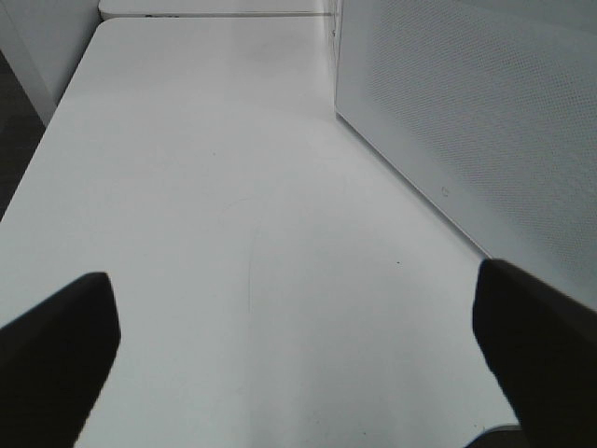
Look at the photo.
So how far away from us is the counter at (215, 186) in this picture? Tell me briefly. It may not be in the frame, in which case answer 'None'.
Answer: Approximately 19.1 in.
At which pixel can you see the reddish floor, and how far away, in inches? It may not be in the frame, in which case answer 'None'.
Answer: None
